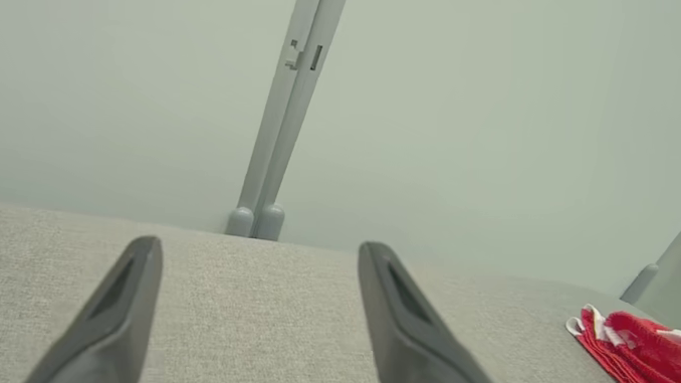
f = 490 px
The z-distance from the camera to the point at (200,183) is 70.5 centimetres.
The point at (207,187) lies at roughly 71.3 centimetres from the camera.
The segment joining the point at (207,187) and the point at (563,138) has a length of 61.5 centimetres.
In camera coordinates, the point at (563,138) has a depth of 92.7 centimetres.
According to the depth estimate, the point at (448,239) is 95.3 centimetres from the camera.
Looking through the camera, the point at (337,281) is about 42.4 centimetres away.
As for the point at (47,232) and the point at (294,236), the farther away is the point at (294,236).
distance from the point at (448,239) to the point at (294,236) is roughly 29.8 centimetres
